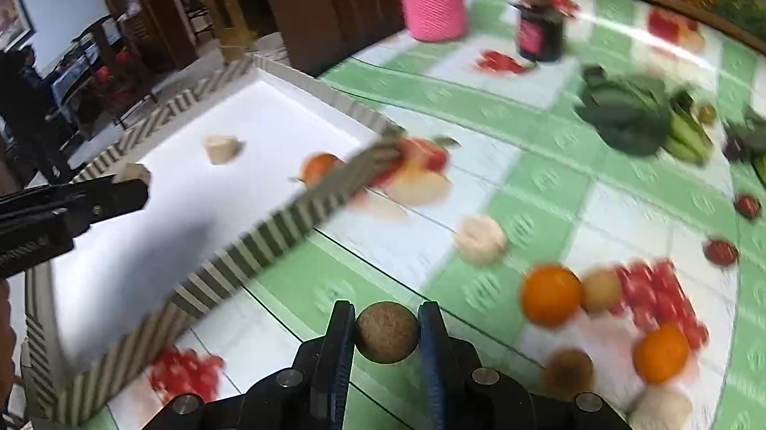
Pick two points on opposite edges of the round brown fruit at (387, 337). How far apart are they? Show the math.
Real span: about 2.2 cm
Edges: (387, 301), (387, 363)
Span in the image = 363 - 301 = 62 px
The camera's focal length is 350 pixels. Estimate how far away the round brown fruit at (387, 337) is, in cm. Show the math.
Depth = focal length * real span / span in the image = 350 * 2.2 / 62 = 12.4 cm
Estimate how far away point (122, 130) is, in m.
2.292
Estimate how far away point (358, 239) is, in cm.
21.6
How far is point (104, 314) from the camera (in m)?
0.197
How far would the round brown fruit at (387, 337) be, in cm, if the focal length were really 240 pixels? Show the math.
Depth = focal length * real span / span in the image = 240 * 2.2 / 62 = 8.5 cm
